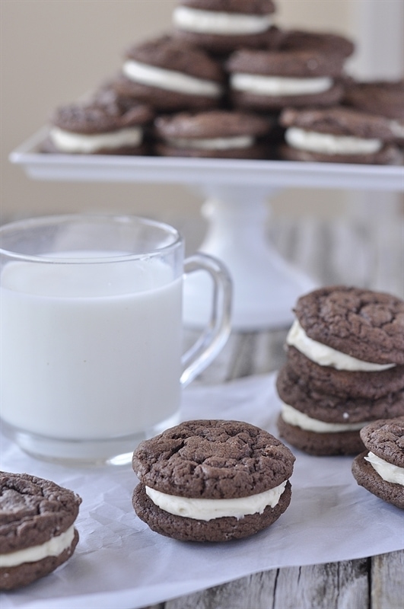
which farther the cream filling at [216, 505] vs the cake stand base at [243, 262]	cake stand base
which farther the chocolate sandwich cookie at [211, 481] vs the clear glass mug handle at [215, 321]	clear glass mug handle
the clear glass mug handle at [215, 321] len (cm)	6
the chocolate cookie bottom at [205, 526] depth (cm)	50
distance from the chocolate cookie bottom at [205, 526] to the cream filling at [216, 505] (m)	0.01
